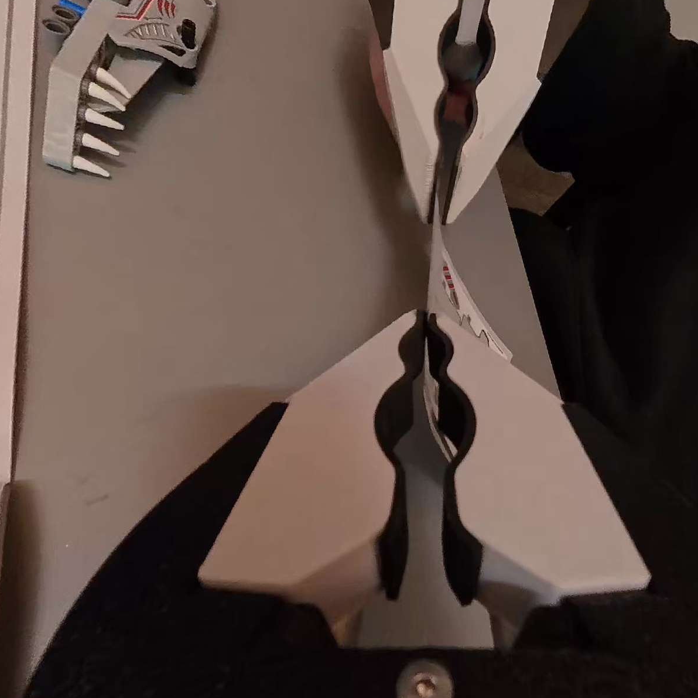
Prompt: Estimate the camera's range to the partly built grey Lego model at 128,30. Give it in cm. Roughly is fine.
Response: about 19cm

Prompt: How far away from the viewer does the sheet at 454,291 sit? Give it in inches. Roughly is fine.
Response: about 7in

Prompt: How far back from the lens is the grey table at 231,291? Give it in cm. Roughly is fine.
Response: about 19cm

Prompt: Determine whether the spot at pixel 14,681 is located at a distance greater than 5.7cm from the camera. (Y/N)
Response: Y

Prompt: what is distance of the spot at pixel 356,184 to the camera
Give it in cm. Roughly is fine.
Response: about 24cm

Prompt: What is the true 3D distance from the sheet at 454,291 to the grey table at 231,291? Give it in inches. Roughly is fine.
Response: about 3in

